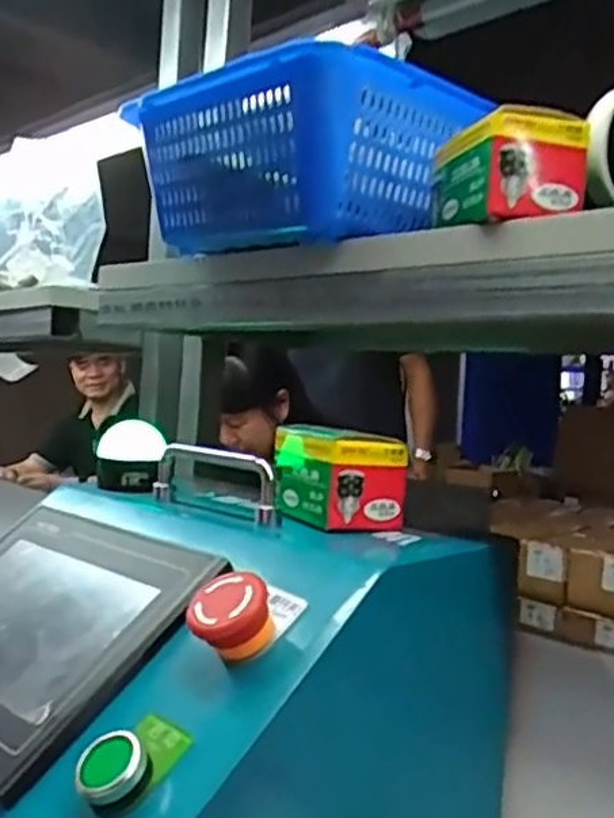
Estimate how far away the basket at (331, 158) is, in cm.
50.7
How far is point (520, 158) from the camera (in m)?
0.390
